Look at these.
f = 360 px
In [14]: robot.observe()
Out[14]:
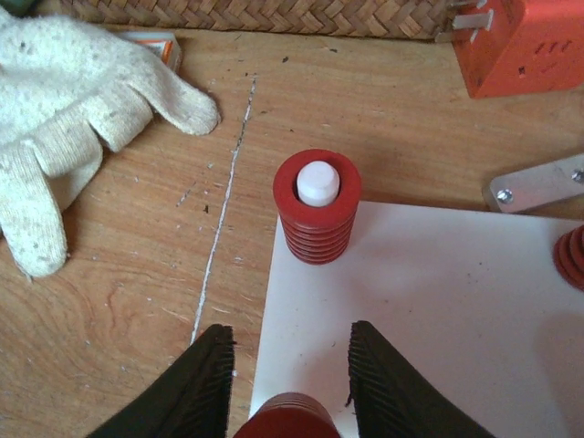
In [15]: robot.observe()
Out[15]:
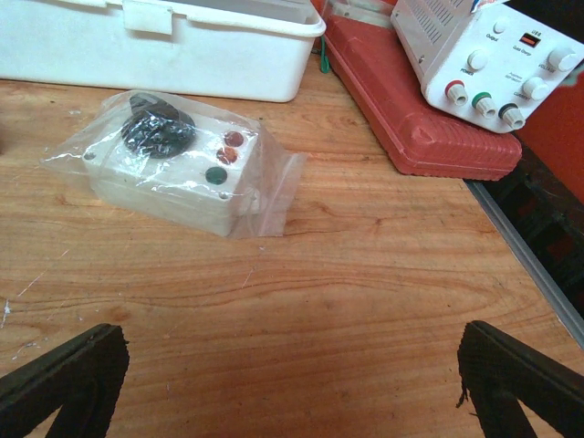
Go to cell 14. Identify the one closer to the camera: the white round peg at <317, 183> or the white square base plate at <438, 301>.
the white round peg
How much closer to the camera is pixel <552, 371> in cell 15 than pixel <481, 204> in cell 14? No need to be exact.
12 centimeters
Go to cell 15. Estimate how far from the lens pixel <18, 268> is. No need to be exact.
approximately 17 centimeters
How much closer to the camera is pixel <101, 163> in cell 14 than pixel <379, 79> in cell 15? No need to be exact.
11 centimeters
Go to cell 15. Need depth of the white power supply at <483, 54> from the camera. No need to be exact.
approximately 25 centimeters
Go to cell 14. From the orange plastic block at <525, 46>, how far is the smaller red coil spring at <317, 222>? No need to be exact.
approximately 14 centimeters
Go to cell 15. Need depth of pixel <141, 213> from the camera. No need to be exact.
approximately 21 centimeters
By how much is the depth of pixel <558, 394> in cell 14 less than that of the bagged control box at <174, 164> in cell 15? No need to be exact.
5 centimeters
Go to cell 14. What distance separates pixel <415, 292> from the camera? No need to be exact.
approximately 15 centimeters
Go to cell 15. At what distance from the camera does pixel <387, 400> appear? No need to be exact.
approximately 17 centimeters
